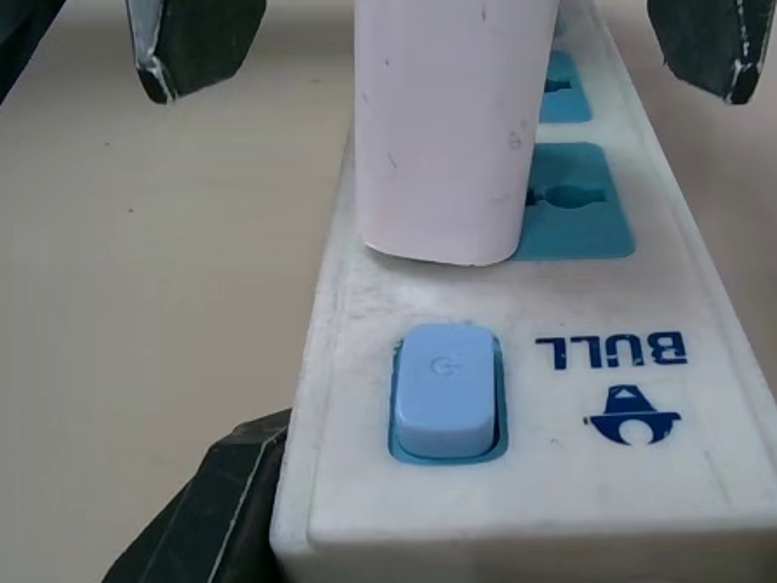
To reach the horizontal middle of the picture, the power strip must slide left.
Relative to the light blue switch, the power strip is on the right in the image.
